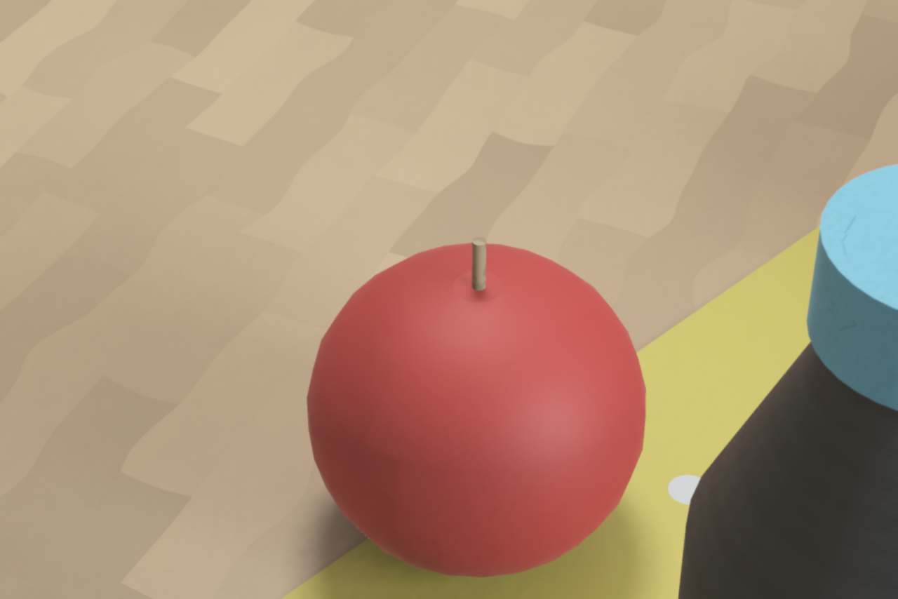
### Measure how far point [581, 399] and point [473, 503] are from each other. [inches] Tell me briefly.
About 1.0 inches apart.

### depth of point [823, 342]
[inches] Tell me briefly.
8.8 inches, roughly.

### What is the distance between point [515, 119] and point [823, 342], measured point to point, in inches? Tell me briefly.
Straight line: 11.7 inches.

